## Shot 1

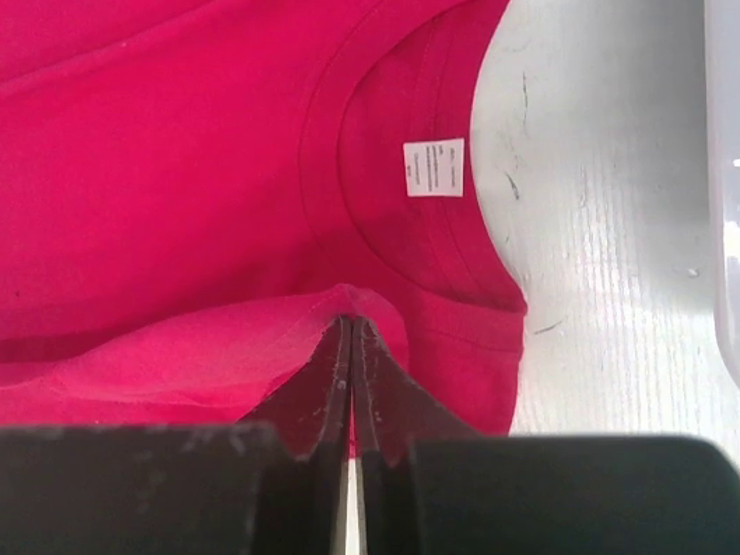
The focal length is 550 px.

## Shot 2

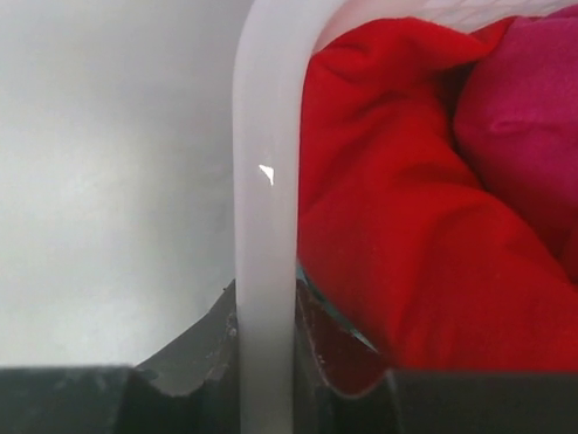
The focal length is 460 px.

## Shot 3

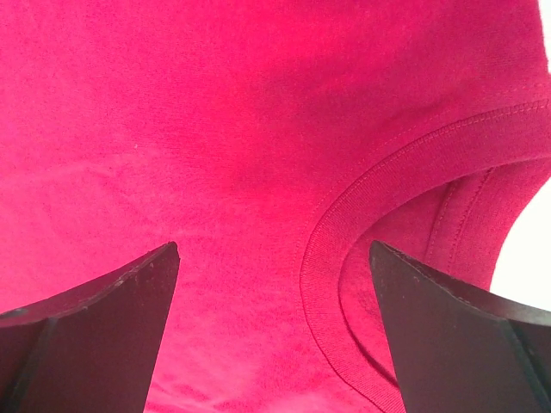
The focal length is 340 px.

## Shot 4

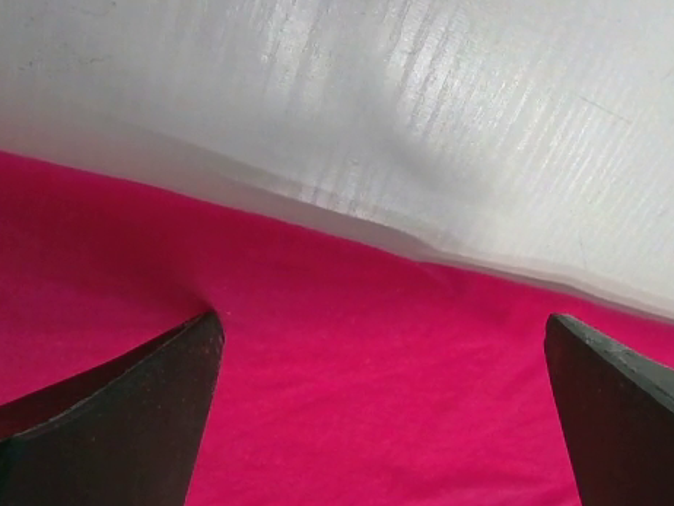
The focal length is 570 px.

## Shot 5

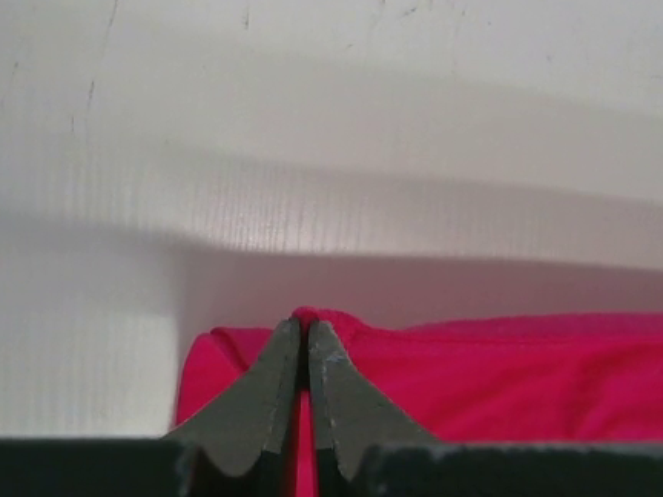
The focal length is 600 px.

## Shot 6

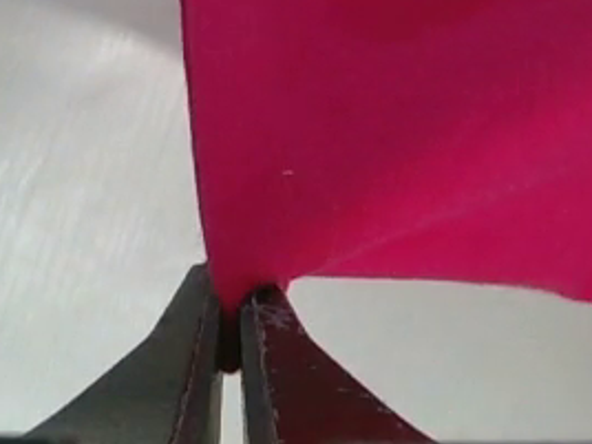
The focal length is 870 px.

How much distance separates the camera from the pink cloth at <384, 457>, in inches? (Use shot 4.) 8.2
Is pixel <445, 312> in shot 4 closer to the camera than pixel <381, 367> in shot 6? yes
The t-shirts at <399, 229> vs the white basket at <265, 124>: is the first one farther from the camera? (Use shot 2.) yes
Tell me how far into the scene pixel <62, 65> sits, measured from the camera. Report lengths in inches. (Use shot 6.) 12.4
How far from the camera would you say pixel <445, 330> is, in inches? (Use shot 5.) 10.6
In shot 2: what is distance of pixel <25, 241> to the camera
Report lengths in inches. 7.4
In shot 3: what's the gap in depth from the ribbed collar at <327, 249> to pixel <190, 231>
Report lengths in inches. 1.3
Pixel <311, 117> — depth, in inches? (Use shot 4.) 5.5
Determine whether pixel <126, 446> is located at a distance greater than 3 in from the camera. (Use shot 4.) yes
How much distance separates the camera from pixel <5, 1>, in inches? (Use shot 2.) 6.6
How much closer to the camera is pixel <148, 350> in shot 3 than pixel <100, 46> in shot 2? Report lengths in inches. 2.5
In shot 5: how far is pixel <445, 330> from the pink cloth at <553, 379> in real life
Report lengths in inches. 2.6
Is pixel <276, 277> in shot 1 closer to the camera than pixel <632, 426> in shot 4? no
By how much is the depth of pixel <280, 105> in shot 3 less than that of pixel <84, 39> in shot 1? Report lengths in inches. 5.9
